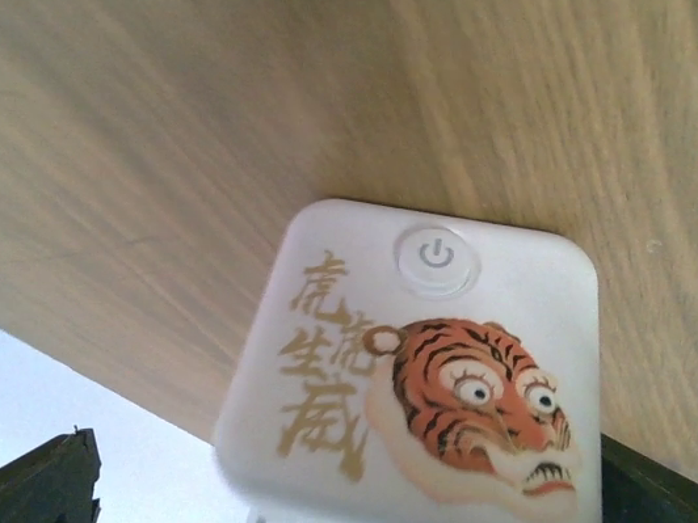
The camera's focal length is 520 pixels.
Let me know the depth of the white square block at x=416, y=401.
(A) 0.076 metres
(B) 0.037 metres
(A) 0.076 metres
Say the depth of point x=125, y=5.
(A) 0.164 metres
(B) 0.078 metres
(B) 0.078 metres
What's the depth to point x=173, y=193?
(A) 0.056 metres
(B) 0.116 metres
(B) 0.116 metres
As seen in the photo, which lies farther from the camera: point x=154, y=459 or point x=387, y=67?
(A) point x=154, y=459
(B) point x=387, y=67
(A) point x=154, y=459
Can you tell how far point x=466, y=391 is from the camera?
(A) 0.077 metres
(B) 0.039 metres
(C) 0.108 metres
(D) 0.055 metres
(A) 0.077 metres
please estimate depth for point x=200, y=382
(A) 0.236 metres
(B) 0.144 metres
(A) 0.236 metres
